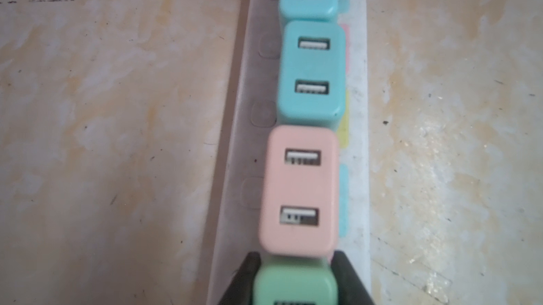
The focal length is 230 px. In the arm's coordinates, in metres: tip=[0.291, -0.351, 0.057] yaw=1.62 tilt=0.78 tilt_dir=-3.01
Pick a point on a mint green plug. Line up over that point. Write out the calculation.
Mint green plug: at (294, 304)
Going straight down, the gripper lands at: (294, 264)
Gap right in the image ≈ 0.002 m
Gap up in the image ≈ -0.005 m
Image right, in the arm's axes = (cos(yaw), sin(yaw)) = (cos(1.62), sin(1.62)) = (-0.049, 0.999)
Image up, in the arm's axes = (-sin(yaw), cos(yaw)) = (-0.999, -0.049)
Move = gap right × image right + gap up × image up = 0.002 × (-0.049, 0.999) + (-0.005) × (-0.999, -0.049) = (0.005, 0.002) m
Goal = tip + move = (0.291, -0.351) + (0.005, 0.002) = (0.296, -0.349) m
Length of the move = √(0.005² + 0.002²) = 0.005 m
Lined up already (within 0.02 m)? 0.005 < 0.02, so yes
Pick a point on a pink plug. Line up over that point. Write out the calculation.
Pink plug: at (300, 190)
Going straight down, the gripper lands at: (294, 264)
Gap right in the image ≈ 0.004 m
Gap up in the image ≈ 0.026 m
Image right, in the arm's axes = (cos(yaw), sin(yaw)) = (cos(1.62), sin(1.62)) = (-0.049, 0.999)
Image up, in the arm's axes = (-sin(yaw), cos(yaw)) = (-0.999, -0.049)
Move = gap right × image right + gap up × image up = 0.004 × (-0.049, 0.999) + 0.026 × (-0.999, -0.049) = (-0.026, 0.003) m
Goal = tip + move = (0.291, -0.351) + (-0.026, 0.003) = (0.265, -0.348) m
Length of the move = √((-0.026)² + 0.003²) = 0.026 m
Lined up already (within 0.02 m)? 0.026 ≥ 0.02, so no
